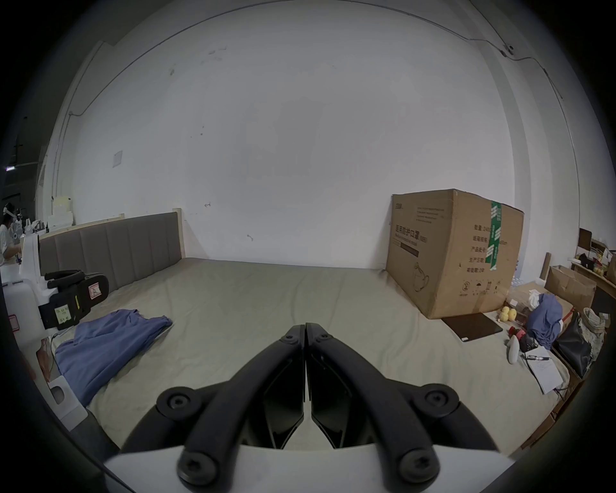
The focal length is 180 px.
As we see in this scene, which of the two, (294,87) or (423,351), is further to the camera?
(294,87)

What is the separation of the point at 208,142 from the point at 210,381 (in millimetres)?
1356

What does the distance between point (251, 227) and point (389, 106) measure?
1.24 m

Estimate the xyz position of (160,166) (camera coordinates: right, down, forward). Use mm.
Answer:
(-1202, -659, 1072)

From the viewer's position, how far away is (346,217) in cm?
110.3

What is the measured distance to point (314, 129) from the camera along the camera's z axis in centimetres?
98.3

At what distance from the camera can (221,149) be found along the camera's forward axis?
3.409ft

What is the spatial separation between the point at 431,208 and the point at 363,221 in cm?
50.2

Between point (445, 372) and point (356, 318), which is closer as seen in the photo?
point (445, 372)

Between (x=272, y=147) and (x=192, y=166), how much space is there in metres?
0.62

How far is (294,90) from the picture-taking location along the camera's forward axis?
91.6cm

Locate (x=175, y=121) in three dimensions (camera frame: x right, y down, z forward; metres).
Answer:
(-1.065, -1.009, 0.982)

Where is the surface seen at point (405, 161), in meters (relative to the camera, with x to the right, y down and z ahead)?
(0.626, -0.546, 0.984)

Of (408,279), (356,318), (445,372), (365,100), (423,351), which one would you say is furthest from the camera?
(365,100)

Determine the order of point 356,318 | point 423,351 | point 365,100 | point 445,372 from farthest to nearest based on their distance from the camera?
point 365,100
point 356,318
point 423,351
point 445,372

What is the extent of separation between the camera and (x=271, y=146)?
1.02 meters

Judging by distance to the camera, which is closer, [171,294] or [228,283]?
[171,294]

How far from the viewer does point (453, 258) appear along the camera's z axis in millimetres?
515

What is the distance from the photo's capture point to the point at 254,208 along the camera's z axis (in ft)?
3.68

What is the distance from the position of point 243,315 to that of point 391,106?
1437 mm

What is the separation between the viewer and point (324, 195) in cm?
108.0

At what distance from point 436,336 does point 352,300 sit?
1.224 ft

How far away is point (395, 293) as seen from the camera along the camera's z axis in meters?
0.79
